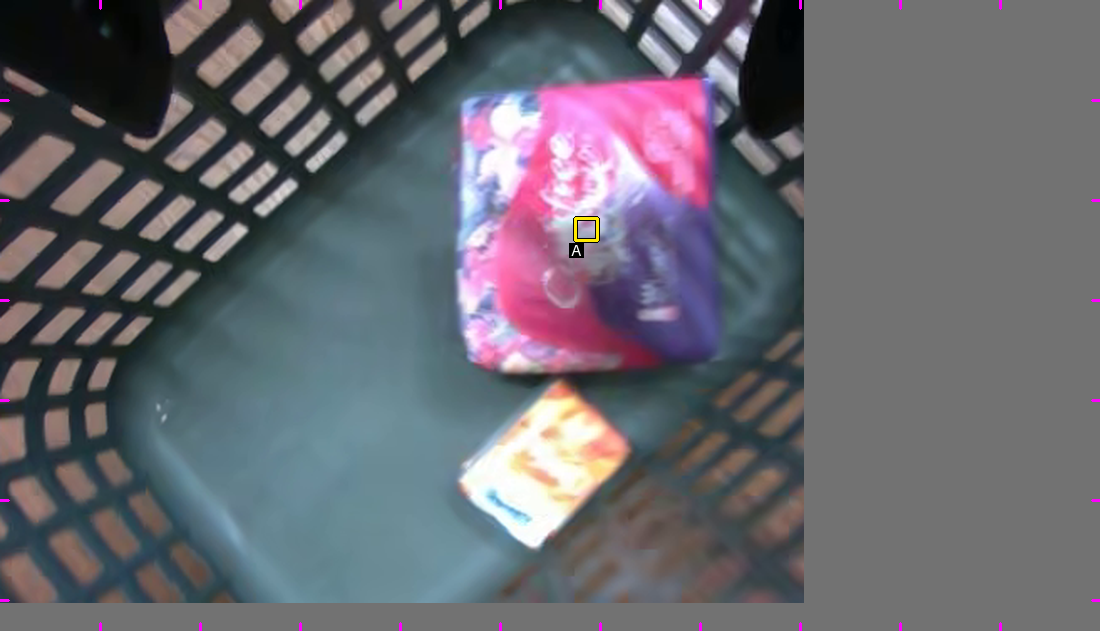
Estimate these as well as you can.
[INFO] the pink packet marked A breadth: 113 mm
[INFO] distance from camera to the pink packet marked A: 240 mm
